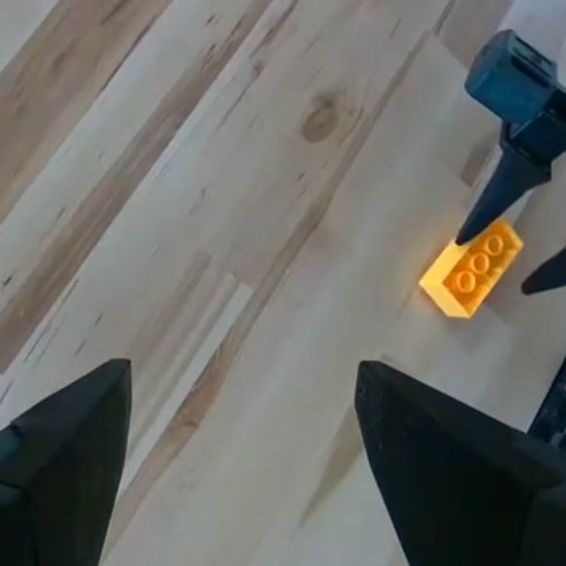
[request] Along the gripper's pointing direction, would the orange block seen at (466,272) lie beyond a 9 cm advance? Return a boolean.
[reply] true
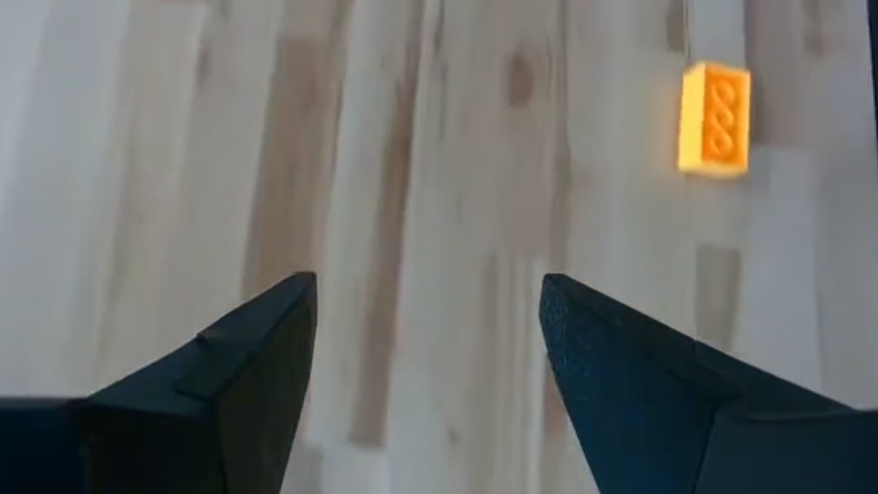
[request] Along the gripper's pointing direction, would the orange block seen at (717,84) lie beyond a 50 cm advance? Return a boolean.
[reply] false
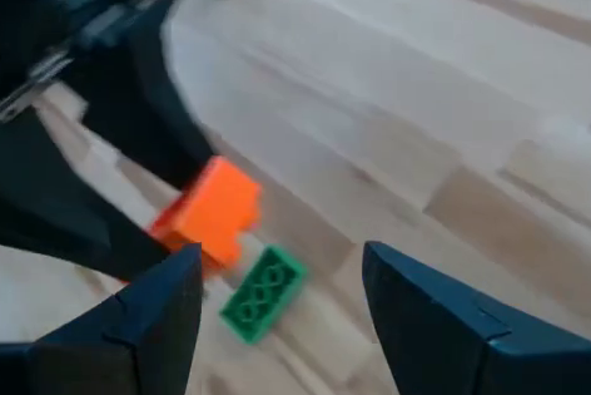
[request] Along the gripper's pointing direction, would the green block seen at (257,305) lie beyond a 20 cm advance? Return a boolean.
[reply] false
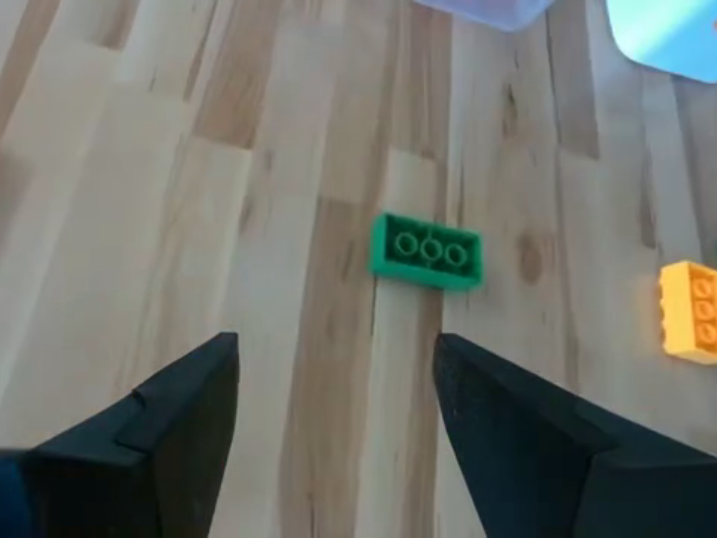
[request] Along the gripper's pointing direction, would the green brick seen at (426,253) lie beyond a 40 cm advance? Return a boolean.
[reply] false
